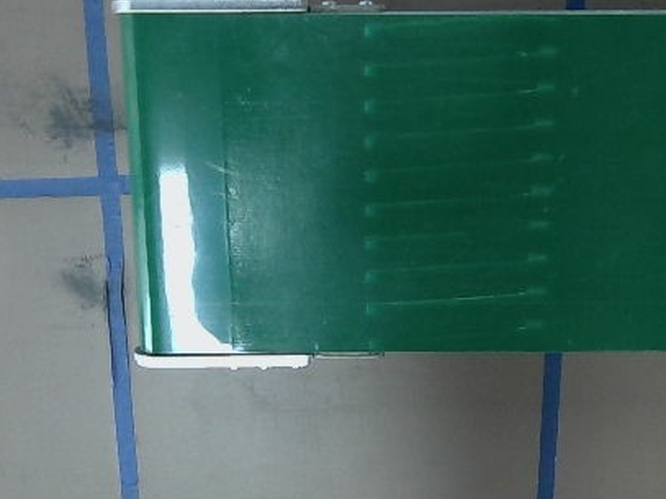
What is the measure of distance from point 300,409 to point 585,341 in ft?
0.54

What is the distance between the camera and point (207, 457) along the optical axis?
43.3cm

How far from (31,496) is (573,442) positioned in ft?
1.03

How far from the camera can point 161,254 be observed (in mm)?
342

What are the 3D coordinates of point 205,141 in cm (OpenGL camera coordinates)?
(-5.6, 4.7, -33.4)

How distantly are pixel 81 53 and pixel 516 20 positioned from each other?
21.7cm

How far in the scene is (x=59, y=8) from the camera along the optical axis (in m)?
0.39

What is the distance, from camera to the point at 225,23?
1.059 ft

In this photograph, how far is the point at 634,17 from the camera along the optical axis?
0.33 meters

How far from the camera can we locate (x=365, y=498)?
17.23 inches

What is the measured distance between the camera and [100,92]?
1.294 ft

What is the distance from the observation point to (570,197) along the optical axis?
13.35 inches

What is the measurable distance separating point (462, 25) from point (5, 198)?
253mm

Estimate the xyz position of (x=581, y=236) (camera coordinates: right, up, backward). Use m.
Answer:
(0.113, 0.006, -0.342)

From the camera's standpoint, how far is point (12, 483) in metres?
0.44

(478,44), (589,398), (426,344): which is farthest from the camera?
(589,398)

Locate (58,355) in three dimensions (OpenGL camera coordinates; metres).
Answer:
(-0.153, -0.059, -0.422)

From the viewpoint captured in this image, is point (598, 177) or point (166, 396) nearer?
point (598, 177)

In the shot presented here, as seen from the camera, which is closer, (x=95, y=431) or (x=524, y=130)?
(x=524, y=130)

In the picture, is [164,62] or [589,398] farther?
[589,398]

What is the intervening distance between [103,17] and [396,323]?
21.4cm

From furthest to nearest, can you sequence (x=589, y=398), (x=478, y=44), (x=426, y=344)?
(x=589, y=398), (x=426, y=344), (x=478, y=44)

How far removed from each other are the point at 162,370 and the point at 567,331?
0.718 feet
